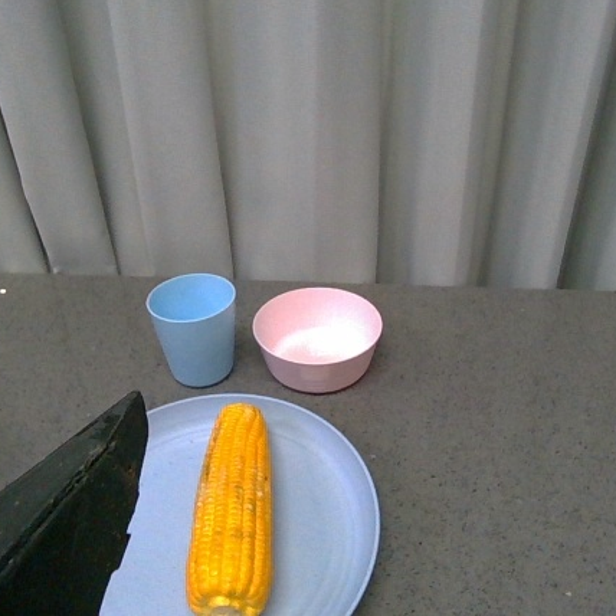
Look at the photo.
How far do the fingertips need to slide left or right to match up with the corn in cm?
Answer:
6 to the left
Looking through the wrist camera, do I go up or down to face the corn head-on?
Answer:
down
